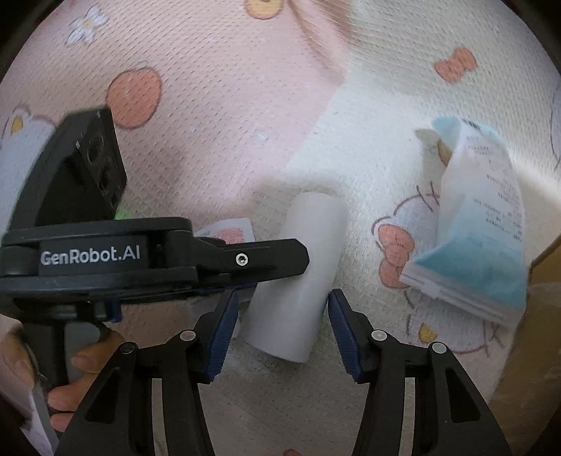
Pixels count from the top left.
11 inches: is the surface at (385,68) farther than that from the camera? nope
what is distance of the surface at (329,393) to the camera 4.8 inches
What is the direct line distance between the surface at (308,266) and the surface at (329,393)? 3.8 inches
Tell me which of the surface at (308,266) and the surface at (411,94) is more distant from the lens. the surface at (411,94)
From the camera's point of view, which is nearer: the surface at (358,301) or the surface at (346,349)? the surface at (346,349)
